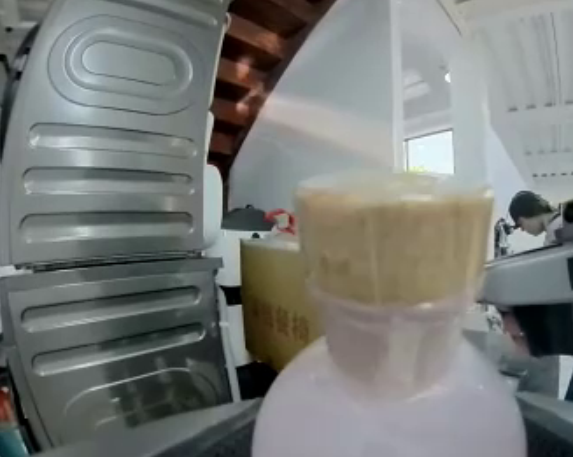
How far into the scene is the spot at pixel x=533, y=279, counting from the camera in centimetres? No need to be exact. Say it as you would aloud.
ten centimetres
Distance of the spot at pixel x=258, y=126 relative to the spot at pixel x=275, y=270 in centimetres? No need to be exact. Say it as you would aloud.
one hundred sixty-three centimetres
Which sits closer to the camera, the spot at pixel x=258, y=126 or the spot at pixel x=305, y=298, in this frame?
the spot at pixel x=305, y=298
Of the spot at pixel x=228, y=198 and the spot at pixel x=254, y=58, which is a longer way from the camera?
the spot at pixel x=228, y=198
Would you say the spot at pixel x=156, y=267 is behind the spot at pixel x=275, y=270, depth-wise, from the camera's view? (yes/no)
no
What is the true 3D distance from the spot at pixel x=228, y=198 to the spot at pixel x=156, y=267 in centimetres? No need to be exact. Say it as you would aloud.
one hundred ninety-eight centimetres
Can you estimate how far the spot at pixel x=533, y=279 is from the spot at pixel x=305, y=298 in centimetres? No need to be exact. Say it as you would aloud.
sixty-seven centimetres
